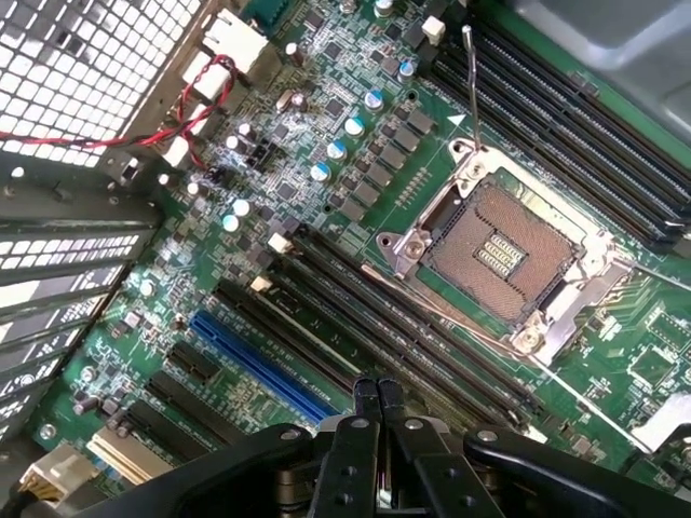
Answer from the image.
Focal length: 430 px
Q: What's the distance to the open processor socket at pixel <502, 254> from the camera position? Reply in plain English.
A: In camera coordinates, the open processor socket at pixel <502, 254> has a depth of 20.3 cm.
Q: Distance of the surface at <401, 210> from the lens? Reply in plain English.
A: The range from the camera to the surface at <401, 210> is 20.6 cm.
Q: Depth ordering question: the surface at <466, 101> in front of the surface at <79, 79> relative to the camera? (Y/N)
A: N
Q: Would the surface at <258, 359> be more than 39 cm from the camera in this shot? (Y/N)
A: N
